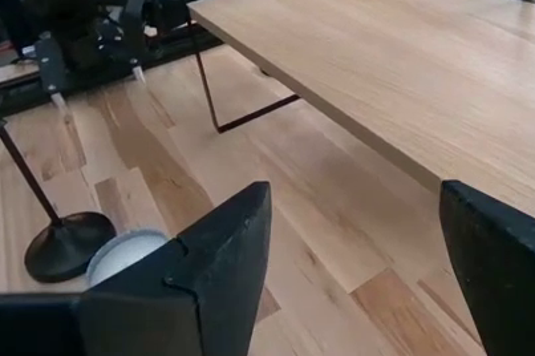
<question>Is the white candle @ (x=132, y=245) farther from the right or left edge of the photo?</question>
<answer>right</answer>
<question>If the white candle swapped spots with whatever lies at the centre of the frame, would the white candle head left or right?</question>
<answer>right</answer>
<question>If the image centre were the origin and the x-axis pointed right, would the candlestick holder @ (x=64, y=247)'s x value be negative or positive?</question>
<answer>negative</answer>
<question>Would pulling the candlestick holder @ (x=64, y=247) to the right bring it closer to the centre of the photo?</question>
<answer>yes</answer>
